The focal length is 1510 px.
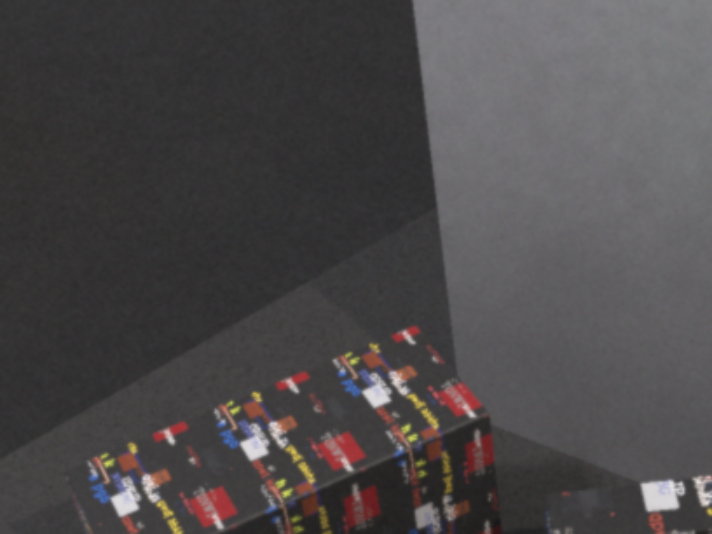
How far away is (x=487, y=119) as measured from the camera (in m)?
0.587

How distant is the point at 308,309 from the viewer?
78.3 centimetres

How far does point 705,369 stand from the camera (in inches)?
23.33

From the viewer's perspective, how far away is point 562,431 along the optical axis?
2.199 feet

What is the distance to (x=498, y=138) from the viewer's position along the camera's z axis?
590 mm

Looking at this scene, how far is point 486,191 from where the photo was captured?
2.004ft

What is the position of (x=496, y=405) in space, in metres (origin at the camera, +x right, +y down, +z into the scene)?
(0.064, 0.064, 0.688)

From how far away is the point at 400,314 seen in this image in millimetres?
770

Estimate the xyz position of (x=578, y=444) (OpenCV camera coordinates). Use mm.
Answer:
(99, 79, 668)

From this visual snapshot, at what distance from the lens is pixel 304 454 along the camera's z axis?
0.572m

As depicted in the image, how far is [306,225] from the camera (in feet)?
7.574
